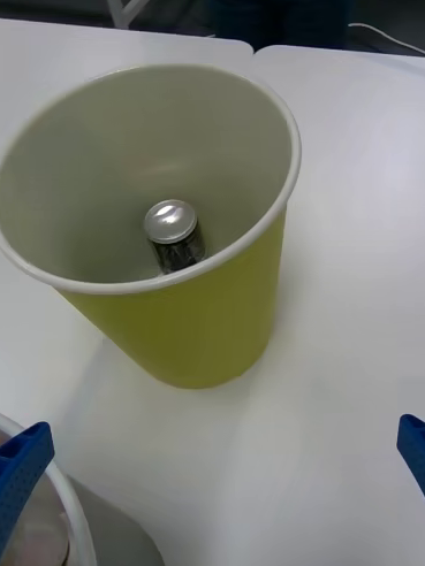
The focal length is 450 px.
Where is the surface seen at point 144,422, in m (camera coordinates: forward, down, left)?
(0.434, 0.136, 0.066)

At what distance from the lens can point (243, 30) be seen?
1068 mm

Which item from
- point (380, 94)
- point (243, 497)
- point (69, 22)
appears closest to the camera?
point (243, 497)

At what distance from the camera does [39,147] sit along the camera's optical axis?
349 mm

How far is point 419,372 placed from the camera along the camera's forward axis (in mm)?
417

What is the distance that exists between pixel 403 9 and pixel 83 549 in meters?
2.569

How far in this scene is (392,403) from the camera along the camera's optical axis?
0.406 meters

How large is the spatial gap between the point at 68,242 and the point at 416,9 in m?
2.376

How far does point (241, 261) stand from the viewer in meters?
0.261

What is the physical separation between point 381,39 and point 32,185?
2.160 metres

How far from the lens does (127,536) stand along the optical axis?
0.929 ft

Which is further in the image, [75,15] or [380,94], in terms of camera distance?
[75,15]

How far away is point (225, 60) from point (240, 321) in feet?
1.833

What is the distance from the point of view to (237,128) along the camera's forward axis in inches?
14.55

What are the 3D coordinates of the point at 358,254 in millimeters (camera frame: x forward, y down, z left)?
(499, -31, -163)

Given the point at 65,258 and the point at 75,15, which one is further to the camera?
the point at 75,15

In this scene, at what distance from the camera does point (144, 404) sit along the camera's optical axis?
44.4cm

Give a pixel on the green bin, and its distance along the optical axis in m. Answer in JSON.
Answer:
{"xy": [198, 327], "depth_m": 0.309}
